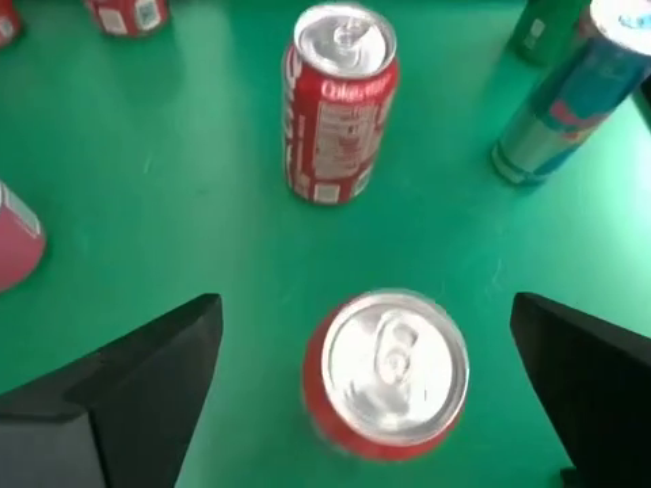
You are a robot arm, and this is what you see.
Would the blue can at x=628, y=41 be left of centre in a horizontally flipped copy of this image?
Yes.
If the robot turns its camera a little to the right, does the blue can at x=628, y=41 move toward the middle of the view?
Yes.
